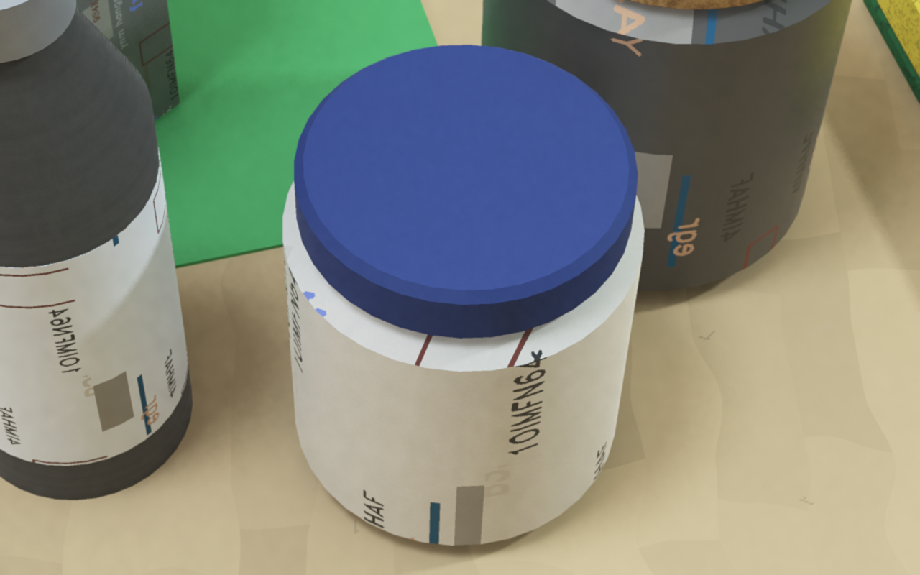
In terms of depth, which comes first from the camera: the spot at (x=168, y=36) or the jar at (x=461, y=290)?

the jar at (x=461, y=290)

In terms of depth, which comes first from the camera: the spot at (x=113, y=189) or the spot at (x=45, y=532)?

the spot at (x=113, y=189)

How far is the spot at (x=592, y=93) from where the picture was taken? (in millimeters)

approximately 423 millimeters

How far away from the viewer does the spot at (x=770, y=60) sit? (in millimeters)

approximately 442 millimeters

